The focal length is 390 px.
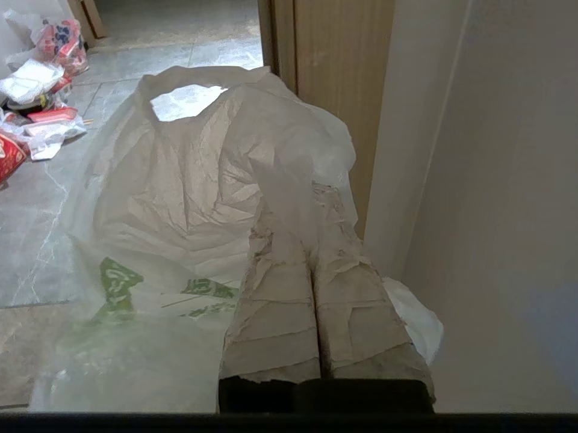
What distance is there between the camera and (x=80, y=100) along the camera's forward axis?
5.535ft

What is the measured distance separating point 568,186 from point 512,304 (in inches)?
4.23

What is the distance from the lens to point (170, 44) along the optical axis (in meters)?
2.077

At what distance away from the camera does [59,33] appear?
177.8 centimetres

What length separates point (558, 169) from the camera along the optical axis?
24.3 cm

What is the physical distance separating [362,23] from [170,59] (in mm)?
1878

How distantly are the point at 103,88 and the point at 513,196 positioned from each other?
6.148 ft

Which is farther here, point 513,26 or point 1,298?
point 1,298

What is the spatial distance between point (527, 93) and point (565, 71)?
32mm

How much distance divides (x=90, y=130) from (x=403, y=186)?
1.440m

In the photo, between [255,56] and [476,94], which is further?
[255,56]

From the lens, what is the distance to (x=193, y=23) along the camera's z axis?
230.4 centimetres

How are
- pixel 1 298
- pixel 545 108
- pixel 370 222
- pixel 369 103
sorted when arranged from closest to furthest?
pixel 545 108, pixel 369 103, pixel 370 222, pixel 1 298

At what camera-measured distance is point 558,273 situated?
9.98 inches

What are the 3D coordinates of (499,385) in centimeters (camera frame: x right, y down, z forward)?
(17.6, 14.2, 33.4)

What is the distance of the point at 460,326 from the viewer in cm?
38.8

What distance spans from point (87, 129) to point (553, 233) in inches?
63.66

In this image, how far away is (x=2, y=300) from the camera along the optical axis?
0.952 metres

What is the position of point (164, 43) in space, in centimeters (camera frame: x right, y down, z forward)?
(-68.9, -95.1, 209.8)

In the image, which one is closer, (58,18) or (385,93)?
(385,93)

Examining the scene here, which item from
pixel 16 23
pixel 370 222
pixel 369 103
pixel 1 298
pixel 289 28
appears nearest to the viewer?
pixel 289 28

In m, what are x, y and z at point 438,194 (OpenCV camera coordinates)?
(0.151, -0.022, 0.403)

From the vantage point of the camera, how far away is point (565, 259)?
0.246 metres
